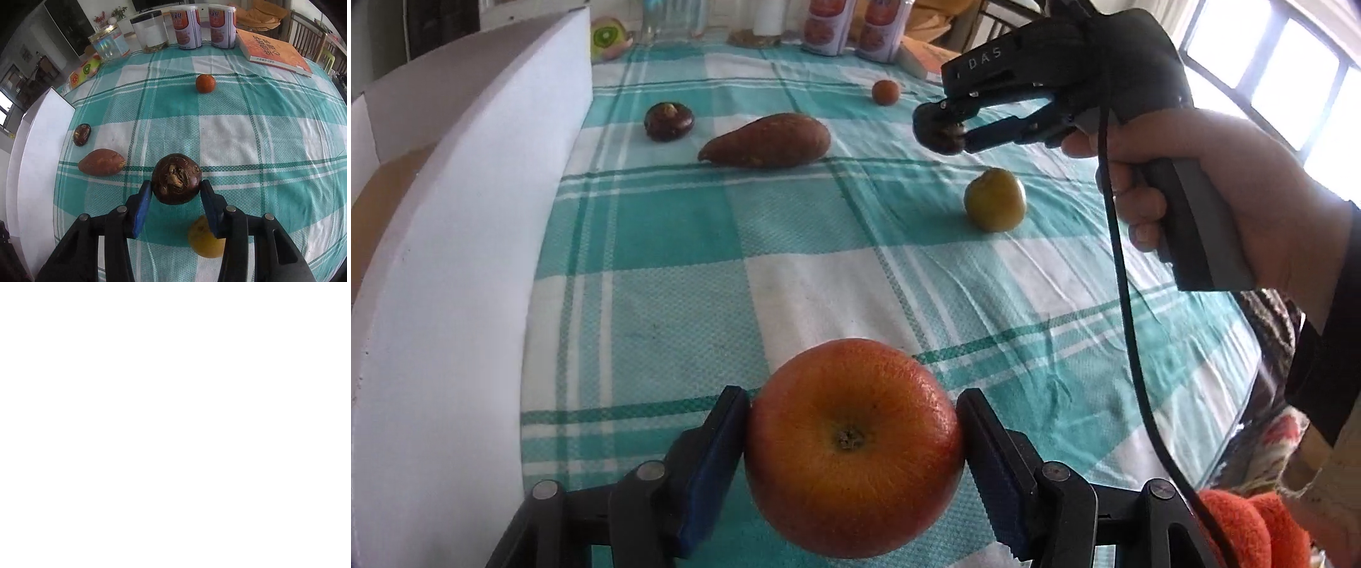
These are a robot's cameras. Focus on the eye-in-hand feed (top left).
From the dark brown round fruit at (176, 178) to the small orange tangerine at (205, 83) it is 151mm.
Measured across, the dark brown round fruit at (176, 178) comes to 45mm.
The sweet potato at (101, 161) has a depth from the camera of 147mm.
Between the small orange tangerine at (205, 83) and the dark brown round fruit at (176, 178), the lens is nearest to the dark brown round fruit.
